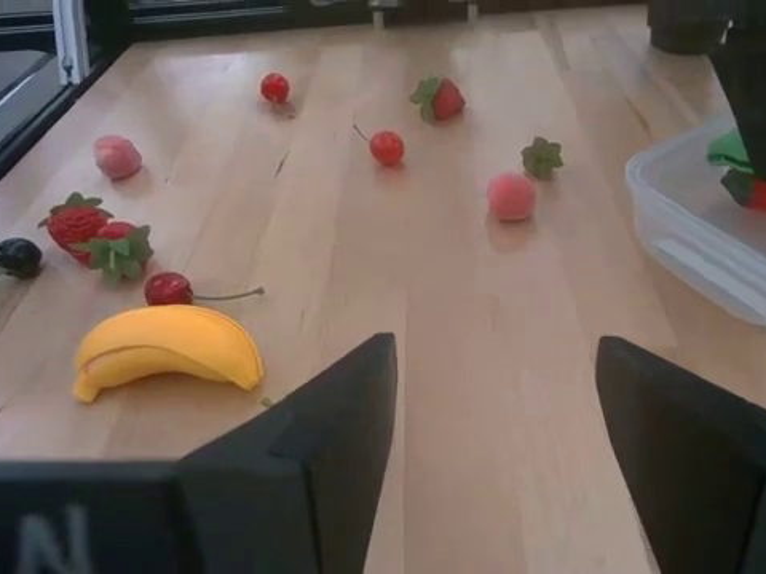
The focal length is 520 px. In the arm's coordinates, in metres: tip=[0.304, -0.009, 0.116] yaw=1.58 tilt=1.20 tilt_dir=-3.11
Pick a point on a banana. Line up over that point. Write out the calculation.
Banana: pixel (149, 342)
Where the gripper would land: below the image
Offset right in the image ≈ -0.159 m
Offset up in the image ≈ 0.095 m
Image right, in the arm's axes = (cos(yaw), sin(yaw)) = (cos(1.58), sin(1.58)) = (-0.009, 1.000)
Image up, in the arm's axes = (-sin(yaw), cos(yaw)) = (-1.000, -0.009)
Move = offset right * image right + offset up * image up = -0.159 * (-0.009, 1.000) + 0.095 * (-1.000, -0.009) = (-0.094, -0.160) m
New position = tip + move = (0.304, -0.009) + (-0.094, -0.160) = (0.210, -0.169) m
Distance to move = sqrt((-0.094)^2 + (-0.160)^2) = 0.186 m
Lined up before moving (within 0.02 m)? 0.186 >= 0.02, so no
